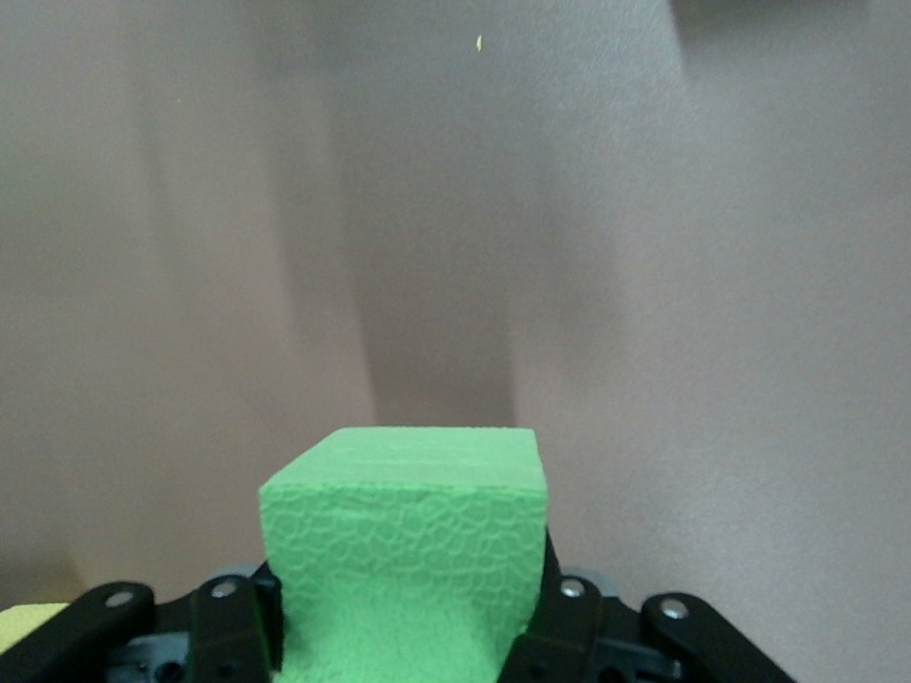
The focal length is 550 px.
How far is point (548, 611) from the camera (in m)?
0.107
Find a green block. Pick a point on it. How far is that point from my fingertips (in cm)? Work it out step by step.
Where the fingertips would meet: pixel (425, 556), depth ≈ 16.4 cm
Green block: pixel (403, 532), depth ≈ 11.0 cm
Ahead = object depth − fingertip depth = 11.0 − 16.4 = -5.4 cm
Right of the fingertips ≈ -0.1 cm
Down from the fingertips ≈ -2.5 cm
Distance = √(ahead² + right² + down²) = √((-5.4)² + (-0.1)² + (-2.5)²) = 6.0 cm
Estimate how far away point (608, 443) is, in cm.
23.1
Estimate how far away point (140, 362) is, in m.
0.286
